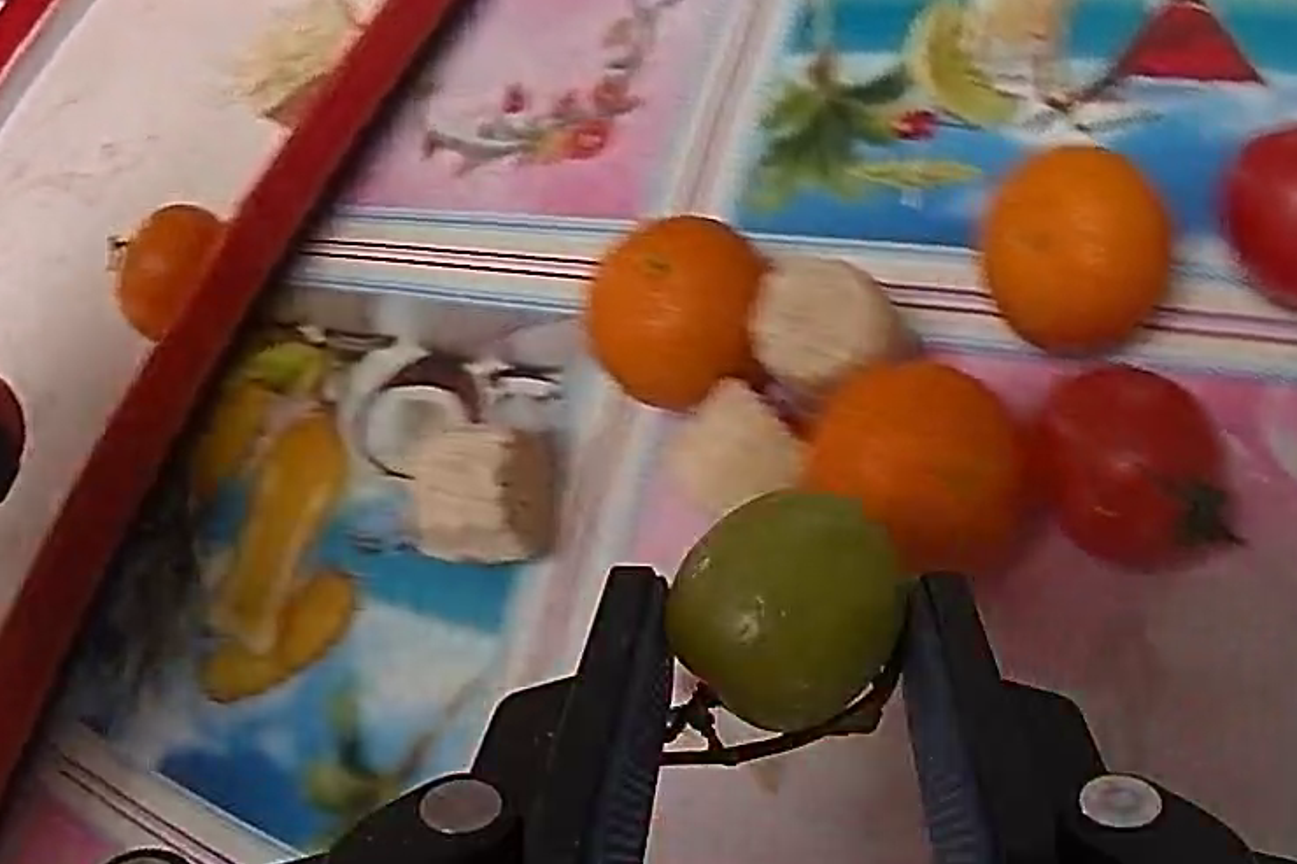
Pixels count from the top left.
Since the green fruit @ 784,616 won't move, the pale wafer-like block @ 482,489 must go to the right in the image to meet it.
Pushing the green fruit @ 784,616 to the pale wafer-like block @ 482,489 moves it, in depth from the camera, farther
